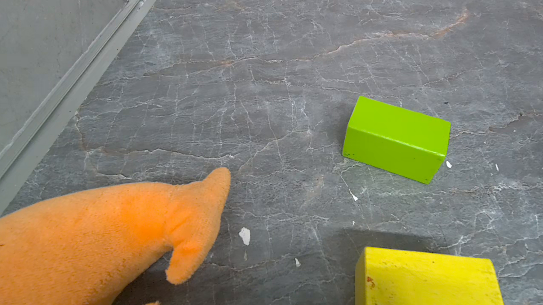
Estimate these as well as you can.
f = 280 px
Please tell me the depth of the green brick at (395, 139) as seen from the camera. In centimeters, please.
17.0 cm
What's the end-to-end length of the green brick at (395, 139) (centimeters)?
5.9 cm
